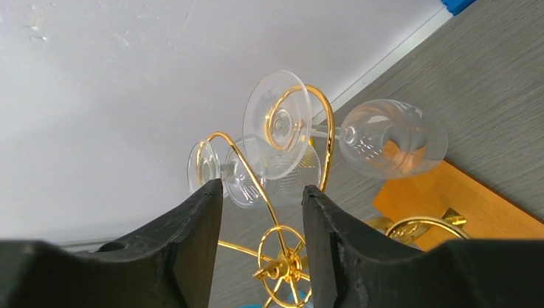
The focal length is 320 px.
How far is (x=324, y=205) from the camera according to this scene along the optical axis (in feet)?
0.356

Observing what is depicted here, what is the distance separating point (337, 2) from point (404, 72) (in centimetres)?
16.9

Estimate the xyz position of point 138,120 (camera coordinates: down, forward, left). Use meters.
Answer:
(-0.054, 0.509, 0.215)

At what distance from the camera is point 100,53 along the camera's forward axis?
1.230 feet

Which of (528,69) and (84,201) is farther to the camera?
(84,201)

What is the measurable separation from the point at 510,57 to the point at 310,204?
16.89 inches

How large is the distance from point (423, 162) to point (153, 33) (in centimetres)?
32.5

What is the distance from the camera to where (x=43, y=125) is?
459mm

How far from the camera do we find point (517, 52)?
39.4 centimetres

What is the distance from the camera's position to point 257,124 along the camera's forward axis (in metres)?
0.223

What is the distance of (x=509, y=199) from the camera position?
0.390 metres

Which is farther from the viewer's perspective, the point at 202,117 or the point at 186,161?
the point at 186,161

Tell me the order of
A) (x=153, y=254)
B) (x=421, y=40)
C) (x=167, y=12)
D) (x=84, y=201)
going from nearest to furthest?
(x=153, y=254) → (x=167, y=12) → (x=421, y=40) → (x=84, y=201)

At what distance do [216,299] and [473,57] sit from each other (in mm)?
820

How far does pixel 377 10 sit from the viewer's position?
44.3 centimetres

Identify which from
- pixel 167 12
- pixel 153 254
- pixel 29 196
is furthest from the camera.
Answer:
pixel 29 196

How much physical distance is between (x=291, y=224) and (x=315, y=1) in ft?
1.438

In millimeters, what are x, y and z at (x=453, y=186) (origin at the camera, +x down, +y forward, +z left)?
(43, 421, -239)

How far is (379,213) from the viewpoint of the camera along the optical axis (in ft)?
1.719

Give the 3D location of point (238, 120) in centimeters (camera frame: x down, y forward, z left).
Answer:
(-6.2, 59.0, 6.2)

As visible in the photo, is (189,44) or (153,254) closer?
(153,254)

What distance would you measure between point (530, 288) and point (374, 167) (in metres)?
0.242

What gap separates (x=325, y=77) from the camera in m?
0.547
